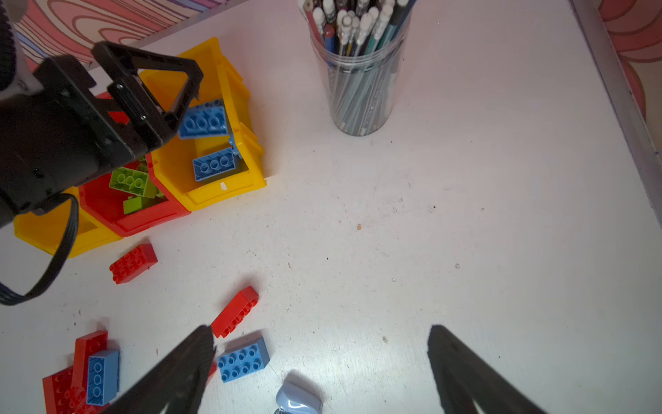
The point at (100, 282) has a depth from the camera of 39.1 centimetres.
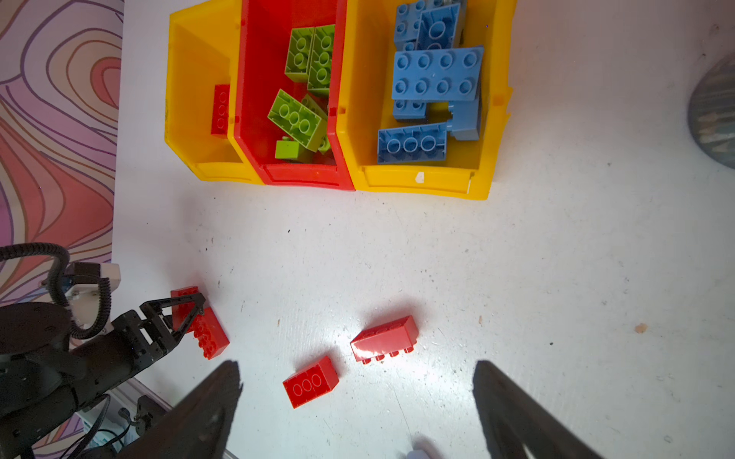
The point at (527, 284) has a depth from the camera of 22.6 centimetres.
